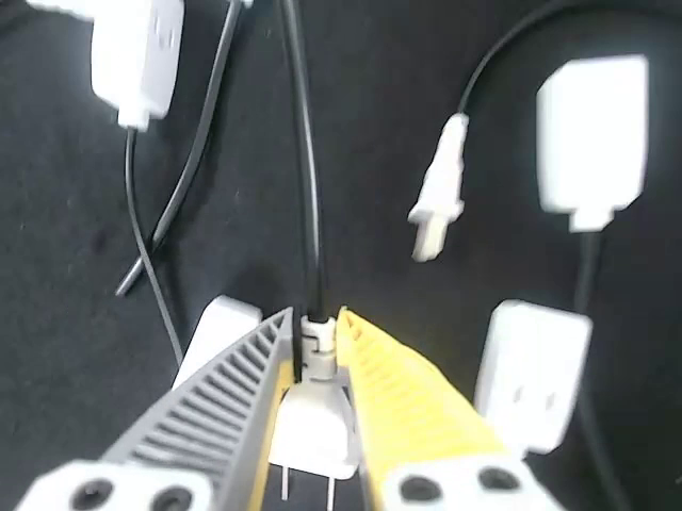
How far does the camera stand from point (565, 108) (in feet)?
0.553

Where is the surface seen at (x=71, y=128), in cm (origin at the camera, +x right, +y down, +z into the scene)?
(-10.7, -5.0, 20.2)

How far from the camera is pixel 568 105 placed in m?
0.168

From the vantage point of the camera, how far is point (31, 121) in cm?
20.4

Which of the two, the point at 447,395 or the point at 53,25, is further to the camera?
the point at 53,25

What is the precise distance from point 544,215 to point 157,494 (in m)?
0.169

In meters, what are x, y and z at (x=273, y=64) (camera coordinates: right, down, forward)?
(-0.023, -0.075, 0.196)

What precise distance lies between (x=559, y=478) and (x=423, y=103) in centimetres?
15.7

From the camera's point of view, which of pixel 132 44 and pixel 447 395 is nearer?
pixel 447 395

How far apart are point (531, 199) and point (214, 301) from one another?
0.129 m

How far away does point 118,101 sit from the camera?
0.592 feet

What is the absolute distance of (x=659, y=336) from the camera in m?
0.188

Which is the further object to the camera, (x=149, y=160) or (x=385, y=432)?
(x=149, y=160)

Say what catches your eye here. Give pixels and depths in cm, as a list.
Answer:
- white two-prong plug (314, 427): 12.9 cm

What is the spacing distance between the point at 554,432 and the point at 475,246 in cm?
7.2

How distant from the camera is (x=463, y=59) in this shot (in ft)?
0.624

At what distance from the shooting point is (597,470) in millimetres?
190

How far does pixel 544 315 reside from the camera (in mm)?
174
